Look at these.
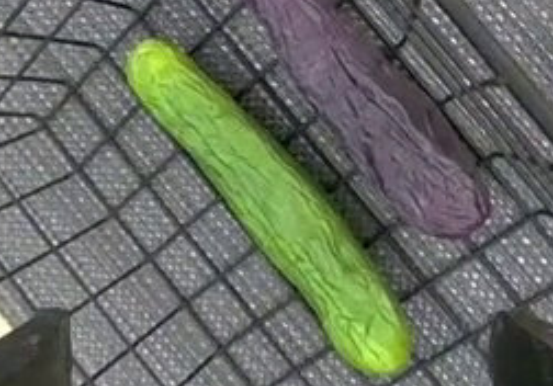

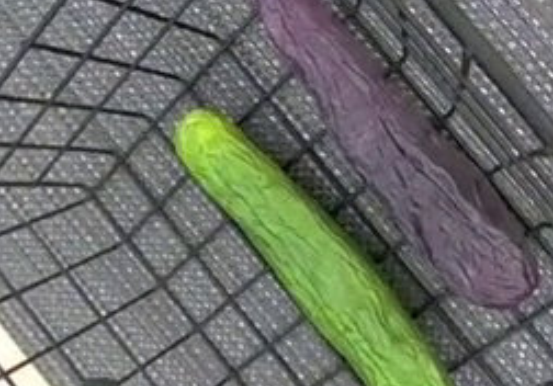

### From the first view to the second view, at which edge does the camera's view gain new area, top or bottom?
top

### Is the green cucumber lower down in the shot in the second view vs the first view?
yes

